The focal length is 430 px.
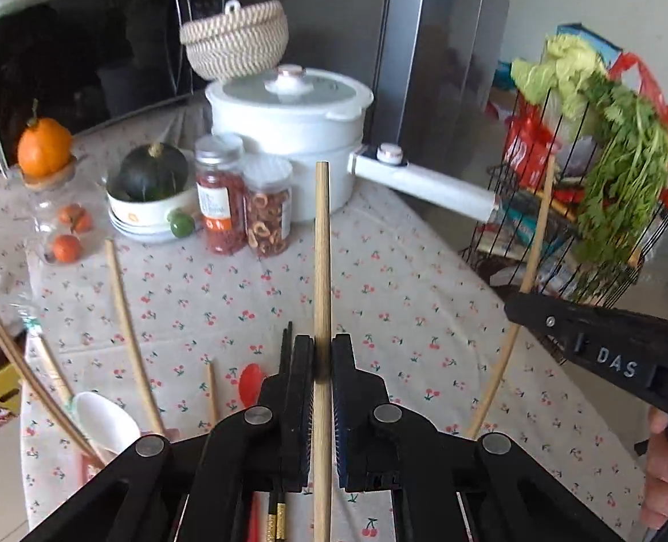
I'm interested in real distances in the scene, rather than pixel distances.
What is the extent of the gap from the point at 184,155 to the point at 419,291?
1.243ft

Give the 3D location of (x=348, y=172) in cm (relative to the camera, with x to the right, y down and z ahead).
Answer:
(2.1, -13.9, 48.6)

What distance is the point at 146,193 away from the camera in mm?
408

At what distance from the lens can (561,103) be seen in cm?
35.2

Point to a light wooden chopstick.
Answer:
(321, 242)

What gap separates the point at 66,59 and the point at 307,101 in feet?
1.264

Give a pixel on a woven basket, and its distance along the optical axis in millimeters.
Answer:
[237,39], 399 millimeters

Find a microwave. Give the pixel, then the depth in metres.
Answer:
(77,59), 0.354 metres

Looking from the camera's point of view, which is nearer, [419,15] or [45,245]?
[45,245]

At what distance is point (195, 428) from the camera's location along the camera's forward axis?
0.284 metres

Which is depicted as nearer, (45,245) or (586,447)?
(586,447)

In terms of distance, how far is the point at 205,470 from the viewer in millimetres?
54

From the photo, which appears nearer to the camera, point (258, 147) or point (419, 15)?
point (258, 147)

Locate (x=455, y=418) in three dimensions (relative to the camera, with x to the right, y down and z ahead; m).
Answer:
(0.122, 0.148, 0.317)

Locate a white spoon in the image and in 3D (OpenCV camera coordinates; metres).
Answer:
(105, 419), at (-0.133, 0.090, 0.163)

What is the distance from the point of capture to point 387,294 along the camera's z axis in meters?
0.434

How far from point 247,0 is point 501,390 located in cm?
91.2

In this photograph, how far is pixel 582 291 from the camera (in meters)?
0.399

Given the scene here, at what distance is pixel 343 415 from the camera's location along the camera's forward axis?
0.072 metres

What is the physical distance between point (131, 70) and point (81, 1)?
6.59 inches

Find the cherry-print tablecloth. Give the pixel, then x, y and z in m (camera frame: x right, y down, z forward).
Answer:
(392, 282), at (0.074, 0.015, 0.449)

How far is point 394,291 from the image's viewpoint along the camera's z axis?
438 millimetres

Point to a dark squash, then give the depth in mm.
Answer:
[154,190], 411 mm
